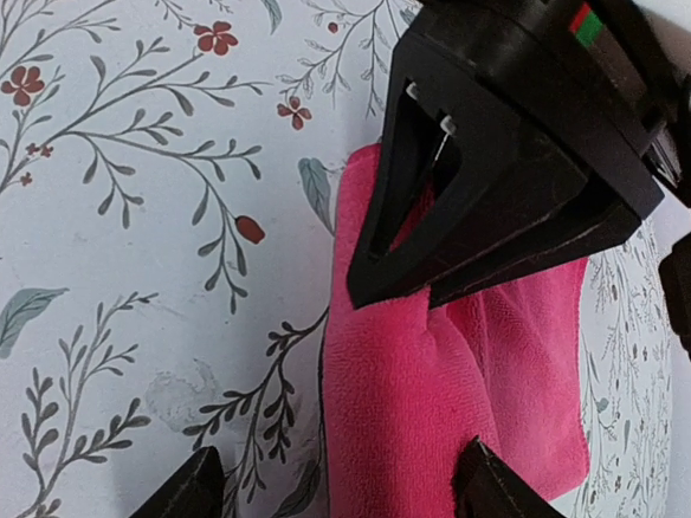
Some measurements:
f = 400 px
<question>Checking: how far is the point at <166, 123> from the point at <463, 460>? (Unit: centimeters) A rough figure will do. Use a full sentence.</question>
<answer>In the real scene, the point at <166, 123> and the point at <463, 460> are separated by 14 cm, point to point.</answer>
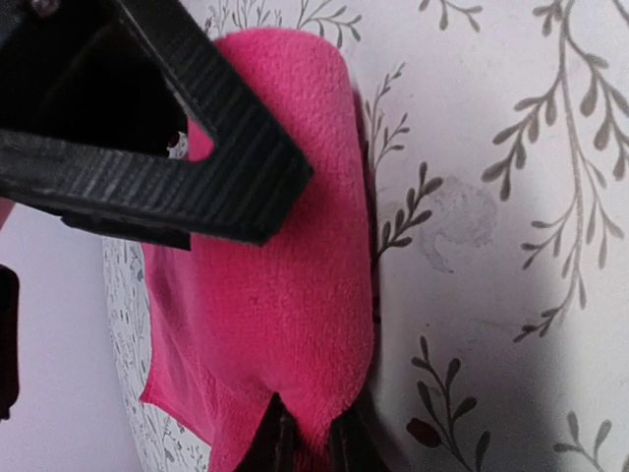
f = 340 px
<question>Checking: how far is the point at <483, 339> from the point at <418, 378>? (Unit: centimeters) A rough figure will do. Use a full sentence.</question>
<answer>In the real scene, the point at <483, 339> and the point at <418, 378> are separated by 2 cm, point to point.</answer>
